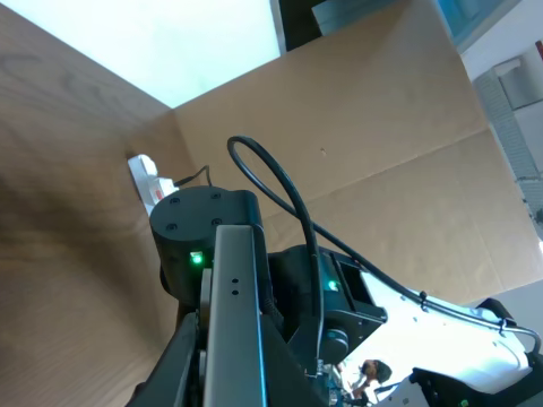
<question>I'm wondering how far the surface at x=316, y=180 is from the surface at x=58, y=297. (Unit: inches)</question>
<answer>That's roughly 31 in.</answer>
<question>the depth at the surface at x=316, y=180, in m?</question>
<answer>It's roughly 1.05 m from the lens.</answer>
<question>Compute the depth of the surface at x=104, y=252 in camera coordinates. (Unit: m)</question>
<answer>It's about 0.49 m away.</answer>
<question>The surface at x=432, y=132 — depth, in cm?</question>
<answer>100 cm from the camera.</answer>
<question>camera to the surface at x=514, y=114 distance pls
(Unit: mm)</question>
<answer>2775 mm from the camera.</answer>
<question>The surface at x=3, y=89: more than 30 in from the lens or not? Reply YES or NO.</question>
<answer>NO</answer>
